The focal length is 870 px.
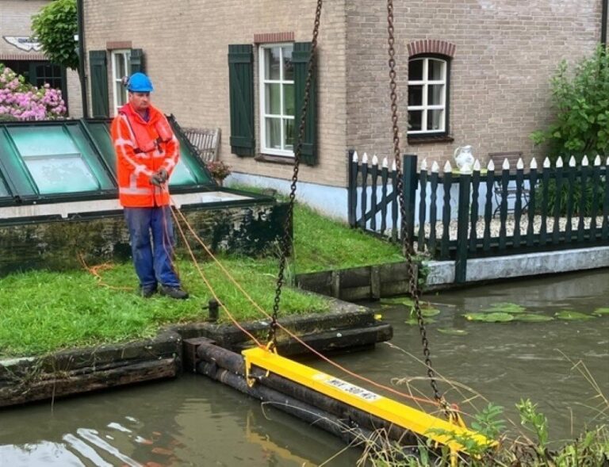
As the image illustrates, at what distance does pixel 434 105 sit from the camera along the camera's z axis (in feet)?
41.2

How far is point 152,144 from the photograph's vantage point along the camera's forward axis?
770 cm

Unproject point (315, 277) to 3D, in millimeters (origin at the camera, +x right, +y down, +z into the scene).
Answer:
(122, 472, 9258)

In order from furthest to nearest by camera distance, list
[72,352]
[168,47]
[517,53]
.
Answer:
[168,47] → [517,53] → [72,352]

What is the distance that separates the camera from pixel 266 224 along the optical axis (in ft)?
30.4

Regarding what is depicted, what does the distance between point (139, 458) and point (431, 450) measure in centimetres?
188

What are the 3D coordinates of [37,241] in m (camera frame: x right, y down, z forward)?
(-2.50, 0.07, 8.18)

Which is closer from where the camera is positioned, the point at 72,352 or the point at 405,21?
the point at 72,352

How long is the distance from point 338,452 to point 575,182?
22.4 feet

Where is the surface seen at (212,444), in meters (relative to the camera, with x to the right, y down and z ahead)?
(-0.60, 1.38, 5.70)

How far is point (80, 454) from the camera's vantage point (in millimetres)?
5547

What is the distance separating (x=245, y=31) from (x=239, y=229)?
532 cm

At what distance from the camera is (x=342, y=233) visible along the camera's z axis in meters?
10.9

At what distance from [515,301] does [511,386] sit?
2.83 m

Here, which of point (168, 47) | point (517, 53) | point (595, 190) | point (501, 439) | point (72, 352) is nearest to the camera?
point (501, 439)

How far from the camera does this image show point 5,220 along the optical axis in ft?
26.3

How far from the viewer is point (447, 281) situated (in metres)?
10.0

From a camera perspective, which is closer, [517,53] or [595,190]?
[595,190]

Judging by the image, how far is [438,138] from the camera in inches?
488

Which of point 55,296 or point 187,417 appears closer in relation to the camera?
point 187,417

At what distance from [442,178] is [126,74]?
951cm

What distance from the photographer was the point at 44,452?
5.60 metres

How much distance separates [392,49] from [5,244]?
439cm
